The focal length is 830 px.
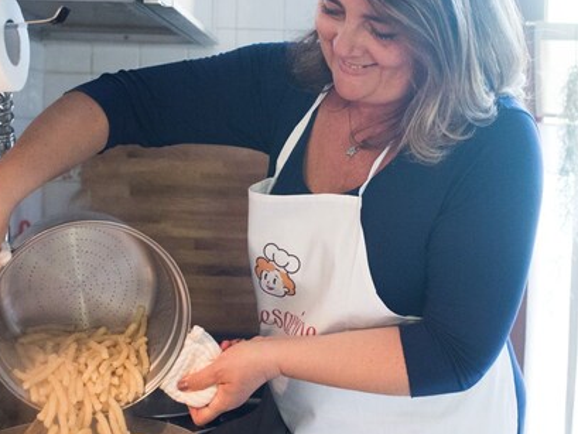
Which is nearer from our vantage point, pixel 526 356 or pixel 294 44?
pixel 294 44

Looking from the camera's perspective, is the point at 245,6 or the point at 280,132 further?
the point at 245,6

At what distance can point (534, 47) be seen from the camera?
1.86 metres

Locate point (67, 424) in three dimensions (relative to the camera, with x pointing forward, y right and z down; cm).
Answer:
(101, -26, 25)

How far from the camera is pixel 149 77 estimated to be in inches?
49.2

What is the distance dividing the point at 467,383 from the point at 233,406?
0.30 m

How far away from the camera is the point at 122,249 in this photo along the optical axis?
1.12 metres

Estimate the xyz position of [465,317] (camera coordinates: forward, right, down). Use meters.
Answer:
(1.05, 0.22, 0.13)

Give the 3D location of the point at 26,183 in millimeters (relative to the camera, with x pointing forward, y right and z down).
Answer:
(994, -309, -40)

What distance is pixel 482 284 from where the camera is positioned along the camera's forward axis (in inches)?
41.3

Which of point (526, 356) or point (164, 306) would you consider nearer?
point (164, 306)

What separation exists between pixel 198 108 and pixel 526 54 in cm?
51

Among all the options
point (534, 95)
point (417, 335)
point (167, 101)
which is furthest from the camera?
point (534, 95)

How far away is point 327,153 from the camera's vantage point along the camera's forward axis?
1274mm

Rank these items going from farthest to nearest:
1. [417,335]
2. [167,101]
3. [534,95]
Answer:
1. [534,95]
2. [167,101]
3. [417,335]

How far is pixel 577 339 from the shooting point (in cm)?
190

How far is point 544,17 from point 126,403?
4.54 ft

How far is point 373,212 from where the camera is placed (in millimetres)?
1166

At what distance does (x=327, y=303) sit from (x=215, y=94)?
0.37 metres

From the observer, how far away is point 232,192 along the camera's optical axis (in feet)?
5.85

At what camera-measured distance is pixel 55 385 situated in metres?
1.02

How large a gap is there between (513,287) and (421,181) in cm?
19

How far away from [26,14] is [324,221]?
68 centimetres
